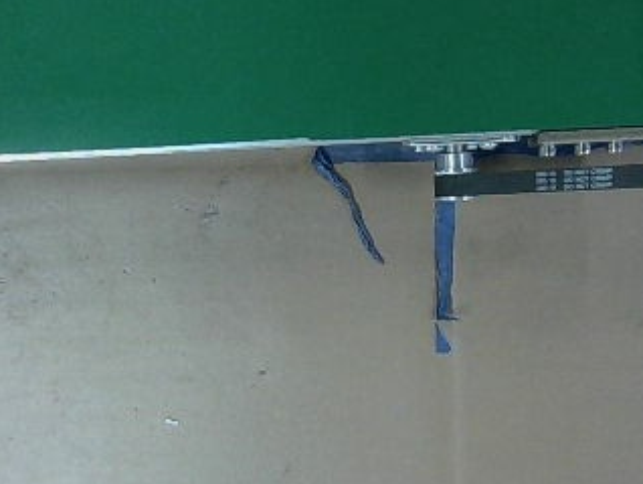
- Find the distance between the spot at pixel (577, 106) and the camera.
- 0.389 m.
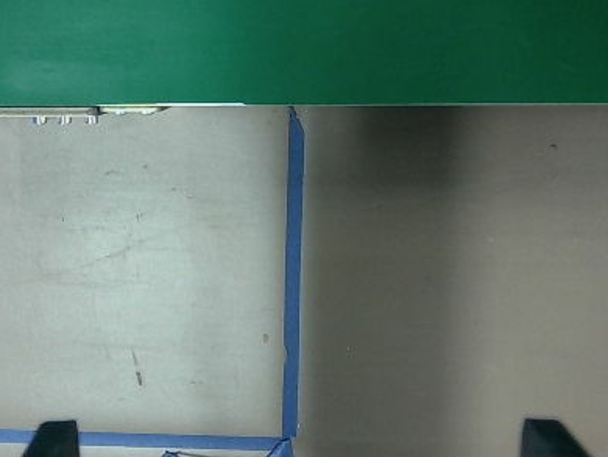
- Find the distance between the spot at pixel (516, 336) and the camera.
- 0.490 m.
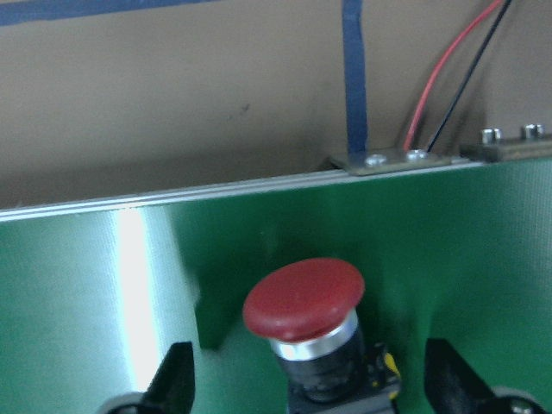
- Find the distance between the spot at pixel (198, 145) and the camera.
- 0.206 m.
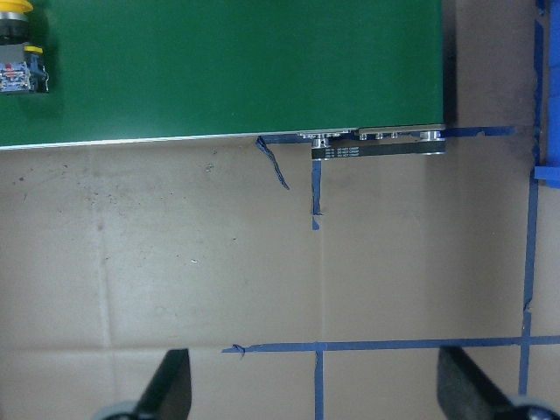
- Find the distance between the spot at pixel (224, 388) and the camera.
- 0.483 m.
